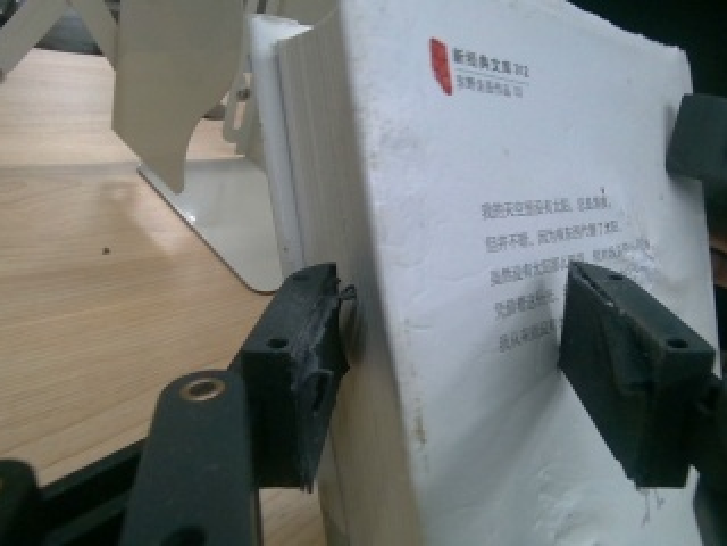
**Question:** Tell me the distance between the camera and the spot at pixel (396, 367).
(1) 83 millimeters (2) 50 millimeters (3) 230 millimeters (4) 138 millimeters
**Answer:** 1

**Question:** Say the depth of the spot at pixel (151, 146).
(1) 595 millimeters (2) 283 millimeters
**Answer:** 2

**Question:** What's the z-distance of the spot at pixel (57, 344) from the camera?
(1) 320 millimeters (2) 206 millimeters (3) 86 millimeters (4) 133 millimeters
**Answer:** 2

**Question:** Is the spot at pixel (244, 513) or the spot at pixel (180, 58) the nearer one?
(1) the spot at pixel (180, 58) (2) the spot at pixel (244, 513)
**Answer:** 2

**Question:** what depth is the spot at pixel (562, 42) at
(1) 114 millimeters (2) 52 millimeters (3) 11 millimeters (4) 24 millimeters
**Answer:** 1

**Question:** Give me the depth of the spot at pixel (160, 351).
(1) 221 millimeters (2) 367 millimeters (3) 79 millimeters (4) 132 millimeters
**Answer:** 1

